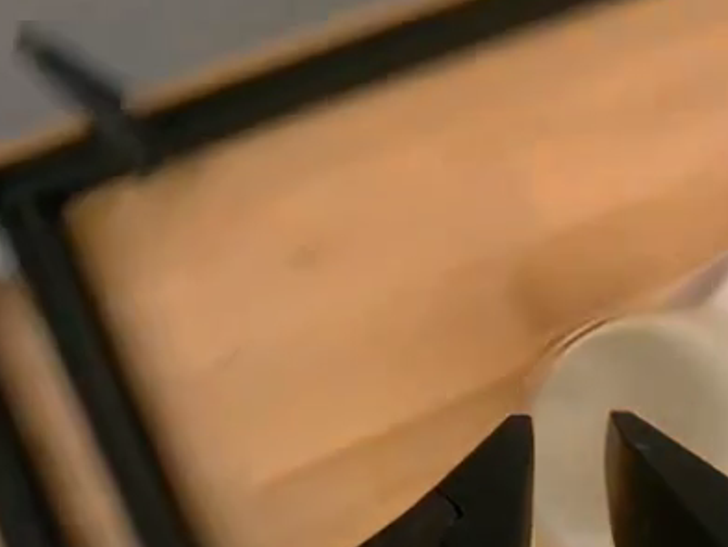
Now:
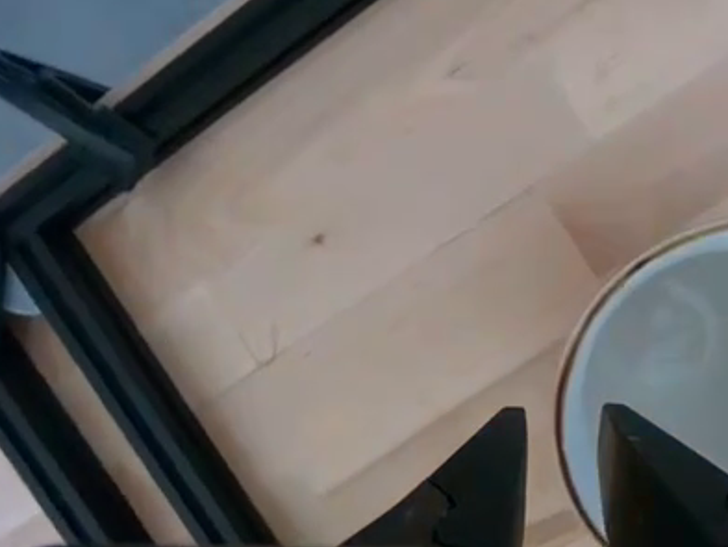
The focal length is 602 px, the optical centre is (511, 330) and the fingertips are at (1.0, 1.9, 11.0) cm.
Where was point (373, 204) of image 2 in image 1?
[358, 238]
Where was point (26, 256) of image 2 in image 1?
[15, 220]
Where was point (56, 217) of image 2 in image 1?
[55, 190]
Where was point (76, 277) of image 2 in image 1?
[58, 248]
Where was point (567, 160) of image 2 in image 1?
[525, 240]
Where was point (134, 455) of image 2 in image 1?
[68, 426]
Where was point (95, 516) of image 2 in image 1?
[13, 481]
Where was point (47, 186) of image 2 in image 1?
[54, 161]
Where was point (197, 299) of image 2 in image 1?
[173, 290]
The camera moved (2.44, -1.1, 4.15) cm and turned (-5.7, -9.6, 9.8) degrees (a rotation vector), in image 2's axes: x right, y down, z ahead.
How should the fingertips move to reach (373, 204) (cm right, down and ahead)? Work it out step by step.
Same point in image 1: (358, 238)
Lens distortion: small
With the camera's turn undone = (358, 238) rotated by (5.7, 9.6, -9.8) degrees = (442, 198)
Parallax in x = 442 - 373 = 69 px
Pixels from centre = 442 - 511 = -69 px
Depth = (focal length * move right - pixels from centre * move ahead) / parallax = (602 * 2.44 - (-69) * 4.15) / 69 = (1468.88 - (-286.35)) / 69 = 1755.23 / 69 = 25.4 cm
Right of the camera = (x - centre x) * depth / focal length = (373 - 511) * 25.4 / 602 = -5.8 cm
Down from the camera = (y - centre y) * depth / focal length = (204 - 330) * 25.4 / 602 = -5.3 cm
From the fingertips = (right, down, depth) - fingertips = (-5.8, -5.3, 25.4) - (1.0, 1.9, 11.0) = (-6.8, -7.2, 14.4) cm
Would closing now pinch that exact spot? no
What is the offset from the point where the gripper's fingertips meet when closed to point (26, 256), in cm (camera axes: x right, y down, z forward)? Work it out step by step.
Same point in image 1: (15, 220)
Lens distortion: small
With the camera's turn undone = (15, 220) rotated by (5.7, 9.6, -9.8) degrees = (144, 244)
Parallax in x = 144 - 26 = 118 px
Pixels from centre = 144 - 511 = -367 px
Depth = (focal length * move right - pixels from centre * move ahead) / parallax = (602 * 2.44 - (-367) * 4.15) / 118 = (1468.88 - (-1523.05)) / 118 = 2991.93 / 118 = 25.4 cm
Right of the camera: about -20.8 cm
Down from the camera: about -3.2 cm
From the fingertips = (right, down, depth) - fingertips = (-20.8, -3.2, 25.4) - (1.0, 1.9, 11.0) = (-21.8, -5.1, 14.4) cm
Would closing now pinch that exact spot? no
